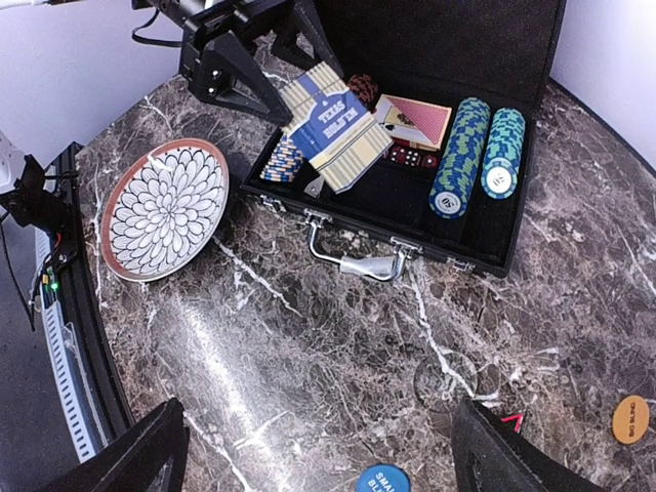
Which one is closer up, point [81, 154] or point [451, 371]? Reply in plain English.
Measured from the camera, the closer of point [81, 154] and point [451, 371] is point [451, 371].
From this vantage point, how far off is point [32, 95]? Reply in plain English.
The z-distance from the camera to point [32, 95] is 47.3 cm.
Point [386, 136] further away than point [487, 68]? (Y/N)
N
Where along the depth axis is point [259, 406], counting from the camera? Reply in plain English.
The camera is separated from point [259, 406] by 32.3 cm.
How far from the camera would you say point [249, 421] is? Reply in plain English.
The range from the camera to point [249, 421] is 31.9 cm.
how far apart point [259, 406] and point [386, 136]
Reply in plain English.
A string stretched from point [259, 406] to point [386, 136] would measure 27.9 cm.
